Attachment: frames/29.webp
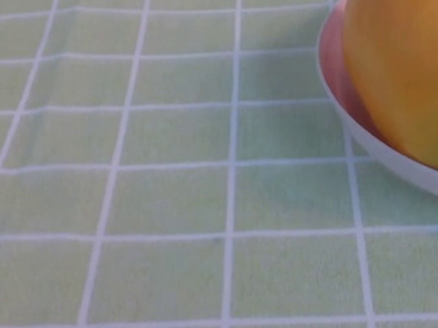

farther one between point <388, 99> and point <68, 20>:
Point <68, 20>
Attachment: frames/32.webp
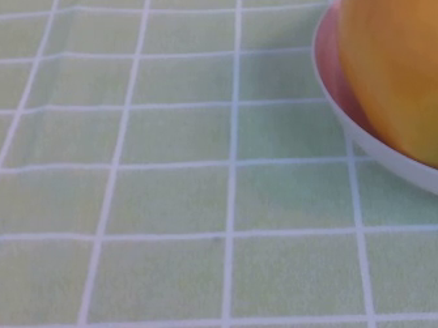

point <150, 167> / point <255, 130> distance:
0.047m
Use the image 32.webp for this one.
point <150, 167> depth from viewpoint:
0.324m
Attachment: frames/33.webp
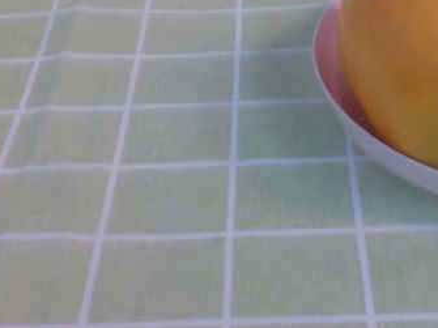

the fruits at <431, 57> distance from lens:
0.271m
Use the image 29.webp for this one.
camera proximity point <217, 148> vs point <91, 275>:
Point <91, 275>
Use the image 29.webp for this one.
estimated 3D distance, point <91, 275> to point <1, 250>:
0.038m
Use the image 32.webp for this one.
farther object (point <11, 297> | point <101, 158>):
Point <101, 158>
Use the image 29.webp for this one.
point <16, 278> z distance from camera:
0.287m
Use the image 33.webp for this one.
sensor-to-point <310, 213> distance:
0.296m
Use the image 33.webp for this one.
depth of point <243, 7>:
0.412m
